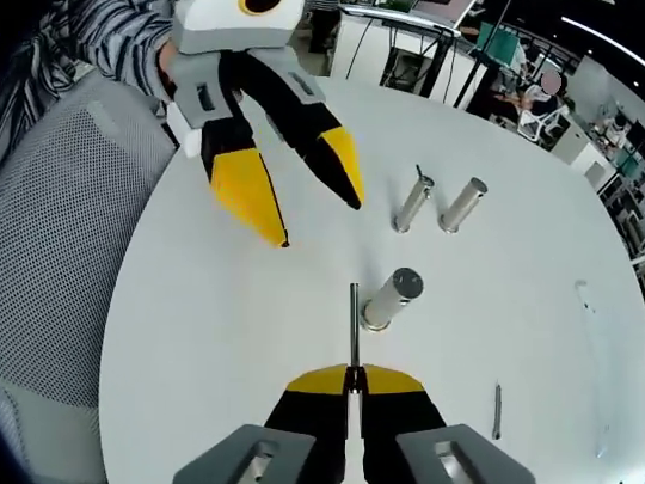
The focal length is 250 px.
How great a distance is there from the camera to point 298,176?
258 mm

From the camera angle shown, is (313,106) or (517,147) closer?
(313,106)

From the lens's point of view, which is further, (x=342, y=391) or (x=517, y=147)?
(x=517, y=147)

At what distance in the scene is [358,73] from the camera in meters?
1.595

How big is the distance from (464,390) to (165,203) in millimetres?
322

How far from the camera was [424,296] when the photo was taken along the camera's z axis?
19.8 centimetres

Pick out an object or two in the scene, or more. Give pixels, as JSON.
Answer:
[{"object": "cotter pin", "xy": [355, 320]}]

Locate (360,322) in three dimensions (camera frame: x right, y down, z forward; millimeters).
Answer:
(28, 59, 180)

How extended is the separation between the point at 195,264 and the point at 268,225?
121 millimetres

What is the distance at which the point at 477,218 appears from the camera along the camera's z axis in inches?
10.37

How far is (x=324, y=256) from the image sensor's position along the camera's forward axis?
0.686 feet

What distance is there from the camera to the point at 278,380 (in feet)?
0.494

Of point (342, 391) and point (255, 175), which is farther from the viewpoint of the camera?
point (255, 175)

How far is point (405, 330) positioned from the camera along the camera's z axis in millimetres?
180

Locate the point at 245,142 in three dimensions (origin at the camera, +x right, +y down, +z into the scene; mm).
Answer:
(-36, -46, 107)

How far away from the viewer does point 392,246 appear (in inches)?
8.78

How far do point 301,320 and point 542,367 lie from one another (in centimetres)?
25.6

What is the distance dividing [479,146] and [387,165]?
24.1 centimetres
